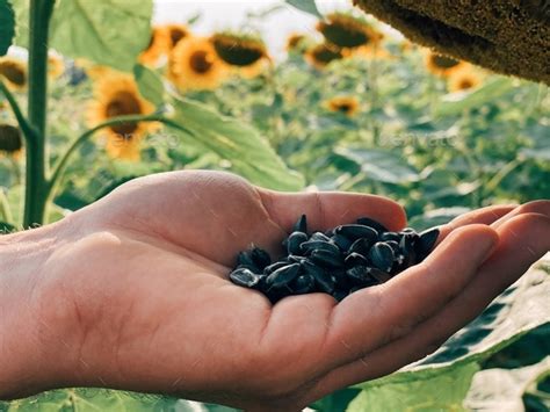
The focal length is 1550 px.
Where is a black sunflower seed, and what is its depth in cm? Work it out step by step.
Pixel: (356, 232)
Endpoints: (334, 229), (377, 235)
Size in pixels = √((377 − 334)² + (235 − 229)²) = 43 px
Actual size ≈ 1.3 cm
Distance = focal length × actual size / size in pixels = 1550 × 1.3 / 43 = 46.9 cm
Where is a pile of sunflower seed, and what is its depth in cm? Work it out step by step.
Pixel: (332, 259)
Endpoints: (230, 277), (434, 243)
Size in pixels = √((434 − 230)² + (277 − 243)²) = 207 px
Actual size ≈ 5.8 cm
Distance = focal length × actual size / size in pixels = 1550 × 5.8 / 207 = 43.4 cm
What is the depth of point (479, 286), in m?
0.40
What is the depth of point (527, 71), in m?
0.41
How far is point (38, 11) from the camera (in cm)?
44.3
